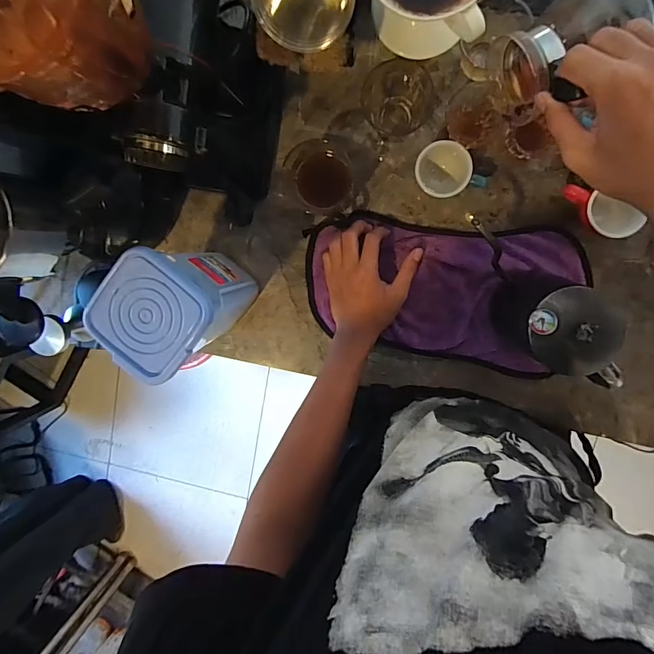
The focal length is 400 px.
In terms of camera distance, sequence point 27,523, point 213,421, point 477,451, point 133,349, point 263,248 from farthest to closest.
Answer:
point 213,421, point 27,523, point 263,248, point 133,349, point 477,451

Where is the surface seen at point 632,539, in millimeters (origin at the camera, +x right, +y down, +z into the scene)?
(184, 126, 252)

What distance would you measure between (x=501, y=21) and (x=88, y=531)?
1.87m

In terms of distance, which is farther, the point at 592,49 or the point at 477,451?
the point at 477,451

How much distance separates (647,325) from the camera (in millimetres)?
505

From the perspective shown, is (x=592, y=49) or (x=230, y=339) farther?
(x=230, y=339)

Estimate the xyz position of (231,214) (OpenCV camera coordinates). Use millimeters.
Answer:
(-126, -151, 527)

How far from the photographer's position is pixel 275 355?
58.1 centimetres

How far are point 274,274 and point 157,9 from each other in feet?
1.03

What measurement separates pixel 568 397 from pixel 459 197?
0.987ft

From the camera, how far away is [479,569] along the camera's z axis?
0.23 meters

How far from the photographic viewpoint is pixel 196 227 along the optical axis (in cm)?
55.8

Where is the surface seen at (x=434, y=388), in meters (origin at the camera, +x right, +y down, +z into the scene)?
(0.144, 0.079, 0.546)

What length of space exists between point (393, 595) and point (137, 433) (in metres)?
1.69

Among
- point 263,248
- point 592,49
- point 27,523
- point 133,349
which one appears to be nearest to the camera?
point 592,49

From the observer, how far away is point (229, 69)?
1.428 ft

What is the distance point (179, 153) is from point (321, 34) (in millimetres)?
176

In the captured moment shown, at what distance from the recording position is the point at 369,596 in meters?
0.23

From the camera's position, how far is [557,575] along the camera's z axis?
0.22 meters

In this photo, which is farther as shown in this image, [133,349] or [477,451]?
[133,349]

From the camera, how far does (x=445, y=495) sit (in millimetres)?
290

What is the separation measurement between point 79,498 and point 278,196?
1.45 meters

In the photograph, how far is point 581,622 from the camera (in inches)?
7.92
